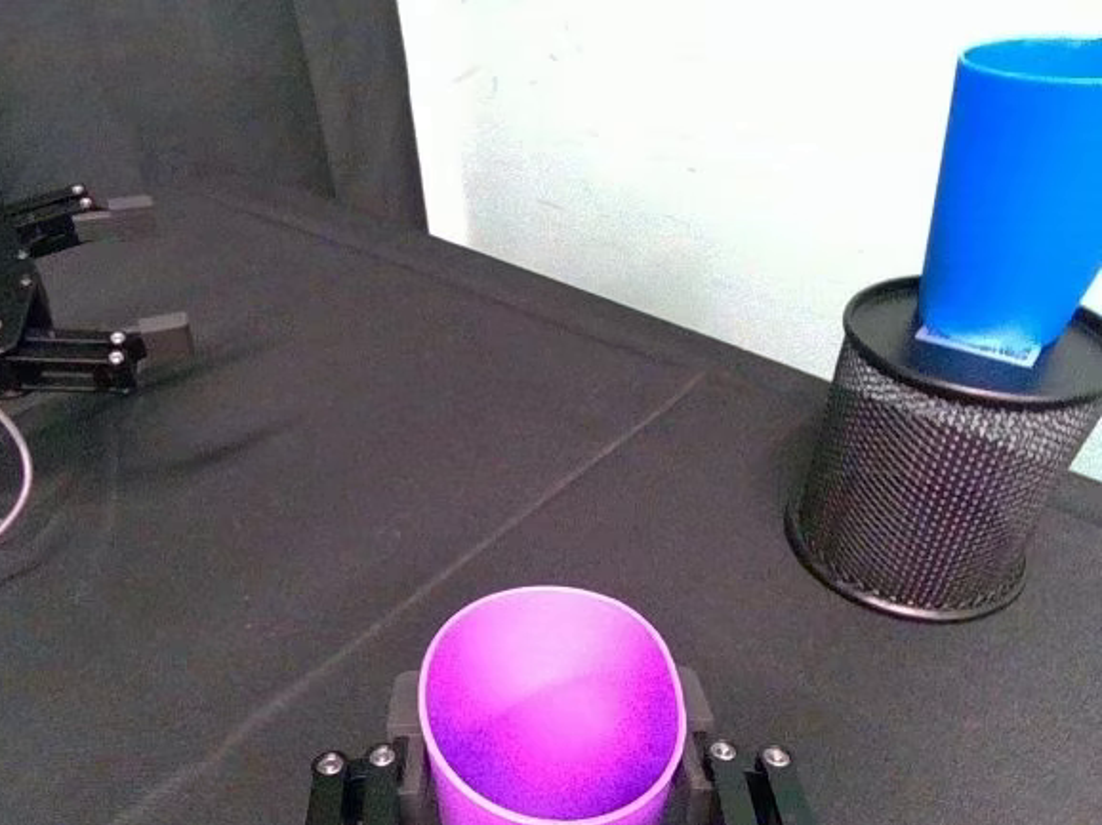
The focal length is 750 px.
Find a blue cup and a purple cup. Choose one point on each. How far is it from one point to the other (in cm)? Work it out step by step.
Blue cup: at (1015, 239), depth ≈ 21.9 cm
Purple cup: at (553, 715), depth ≈ 17.3 cm
Gap in the image plane ≈ 18.7 cm
Depth gap = 21.9 − 17.3 = 4.6 cm
Total distance = √(gap in the image plane² + depth gap²) = √(18.7² + 4.6²) = 19.3 cm
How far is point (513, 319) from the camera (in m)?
0.481
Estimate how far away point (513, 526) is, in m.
0.330
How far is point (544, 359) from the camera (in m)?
0.437
